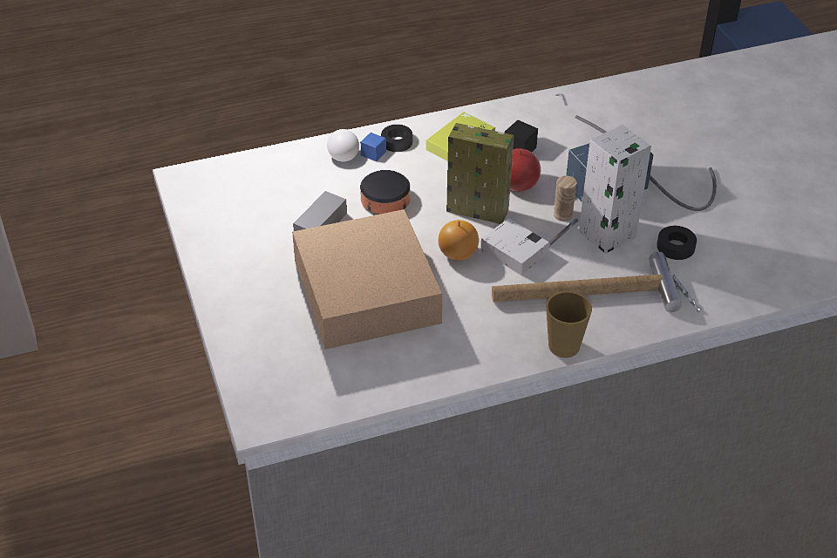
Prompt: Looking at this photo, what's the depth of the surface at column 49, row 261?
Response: The camera is 3.25 m from the surface at column 49, row 261.

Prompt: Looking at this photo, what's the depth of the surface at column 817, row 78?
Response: The camera is 2.43 m from the surface at column 817, row 78.

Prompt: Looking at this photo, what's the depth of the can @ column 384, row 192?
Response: The camera is 2.14 m from the can @ column 384, row 192.

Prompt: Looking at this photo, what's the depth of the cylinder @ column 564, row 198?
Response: The camera is 2.10 m from the cylinder @ column 564, row 198.

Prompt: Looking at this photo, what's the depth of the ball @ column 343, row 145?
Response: The camera is 2.21 m from the ball @ column 343, row 145.

